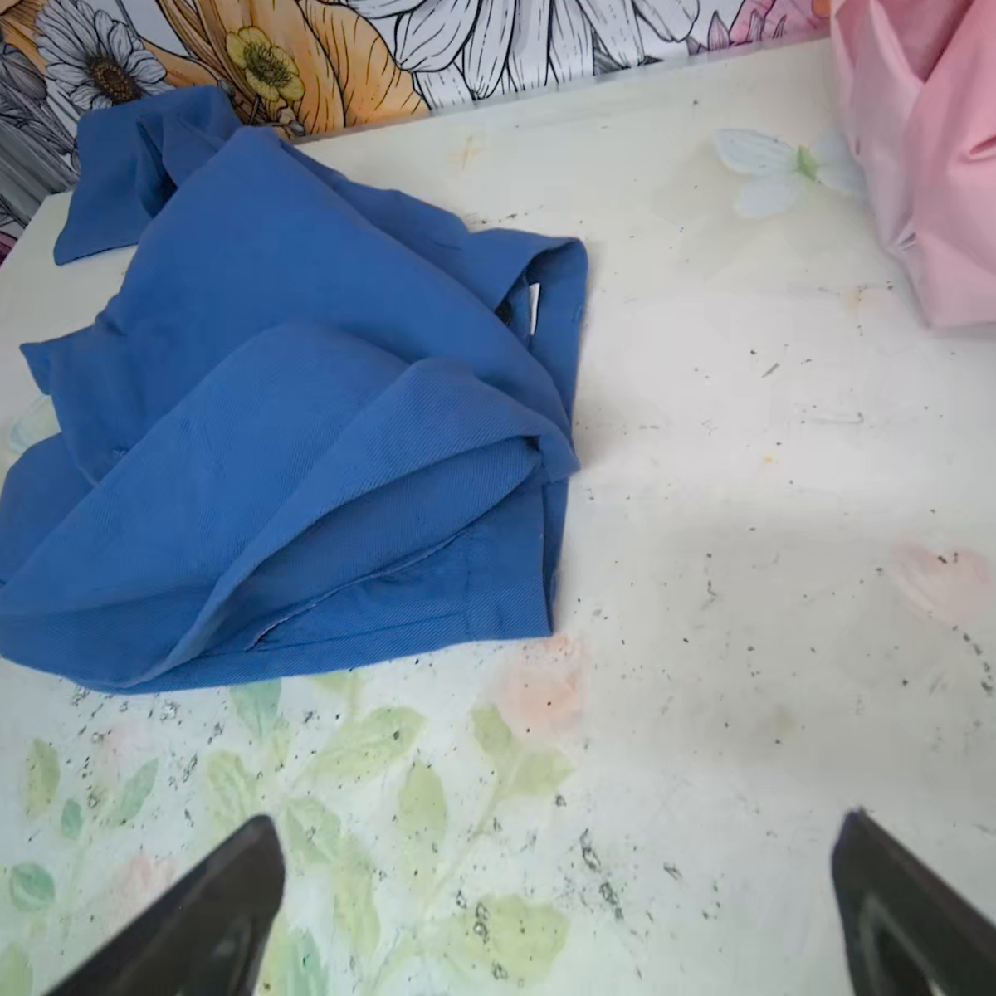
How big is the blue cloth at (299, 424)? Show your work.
True span ~ 29.5 cm
Edge pixels: (246, 681), (351, 182)
Span in pixels = sqrt((351 - 246)**2 + (681 - 182)**2) = 510 px
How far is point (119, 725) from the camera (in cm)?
31.6
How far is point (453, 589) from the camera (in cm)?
27.5
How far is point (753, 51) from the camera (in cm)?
39.5
